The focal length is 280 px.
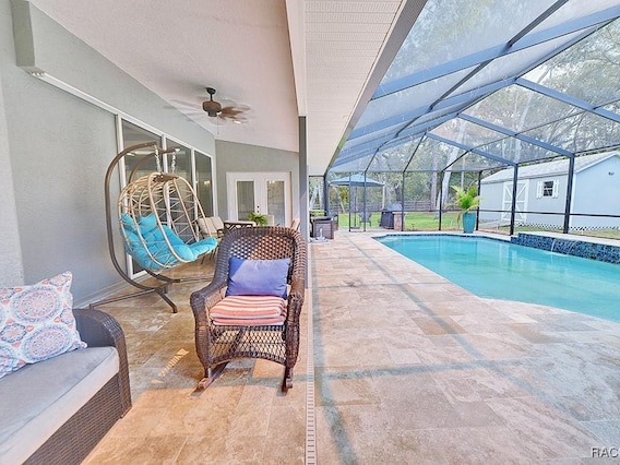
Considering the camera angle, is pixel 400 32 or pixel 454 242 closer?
pixel 400 32

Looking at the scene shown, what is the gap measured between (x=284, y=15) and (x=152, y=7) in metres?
1.23

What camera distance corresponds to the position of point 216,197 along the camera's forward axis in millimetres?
8076

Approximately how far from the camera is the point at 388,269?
16.6 ft

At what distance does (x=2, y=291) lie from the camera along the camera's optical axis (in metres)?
1.44

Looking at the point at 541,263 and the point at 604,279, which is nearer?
the point at 604,279

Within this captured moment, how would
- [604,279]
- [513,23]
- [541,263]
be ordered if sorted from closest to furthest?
[513,23] → [604,279] → [541,263]

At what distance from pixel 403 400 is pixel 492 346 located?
45.0 inches

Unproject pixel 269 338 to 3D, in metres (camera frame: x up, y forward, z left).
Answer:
(-0.91, 2.42, 0.34)

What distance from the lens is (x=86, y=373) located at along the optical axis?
1380mm

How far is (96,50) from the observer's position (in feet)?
11.4

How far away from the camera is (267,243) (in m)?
2.53

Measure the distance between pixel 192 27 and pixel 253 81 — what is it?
3.82 ft

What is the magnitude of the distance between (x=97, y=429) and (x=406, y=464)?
1.53 meters

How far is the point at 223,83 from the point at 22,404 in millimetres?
4104

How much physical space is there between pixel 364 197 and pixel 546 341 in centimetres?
944

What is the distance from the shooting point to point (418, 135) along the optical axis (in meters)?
8.96

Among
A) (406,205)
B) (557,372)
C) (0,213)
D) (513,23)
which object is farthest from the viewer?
(406,205)

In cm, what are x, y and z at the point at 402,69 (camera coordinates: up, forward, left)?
(216, 369, -123)

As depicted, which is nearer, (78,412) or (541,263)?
(78,412)

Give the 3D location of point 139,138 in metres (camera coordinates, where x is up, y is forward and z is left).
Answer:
(1.45, 4.43, 2.60)

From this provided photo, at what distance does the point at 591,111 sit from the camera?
566cm

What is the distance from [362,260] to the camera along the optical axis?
589 cm
